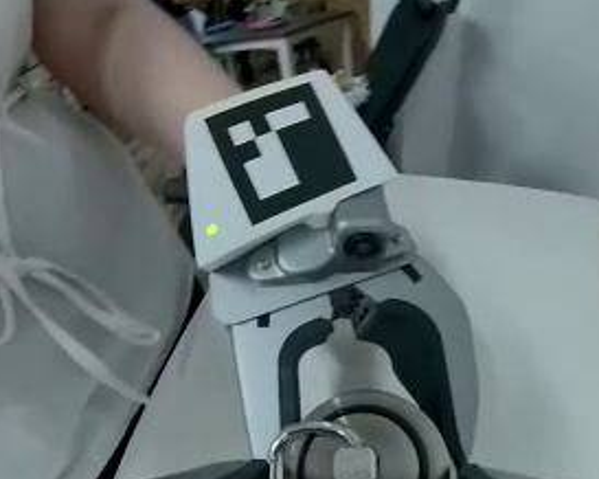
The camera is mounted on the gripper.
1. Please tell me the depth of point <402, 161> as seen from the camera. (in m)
I'd say 1.206 metres.
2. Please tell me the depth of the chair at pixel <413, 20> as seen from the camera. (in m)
I'd say 0.674 metres.
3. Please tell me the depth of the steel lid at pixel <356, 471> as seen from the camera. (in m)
I'd say 0.076 metres.
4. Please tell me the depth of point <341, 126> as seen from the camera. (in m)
I'd say 0.142 metres.
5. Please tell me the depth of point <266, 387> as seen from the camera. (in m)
I'd say 0.140 metres.
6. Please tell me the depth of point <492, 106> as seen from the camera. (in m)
I'd say 0.869 metres.
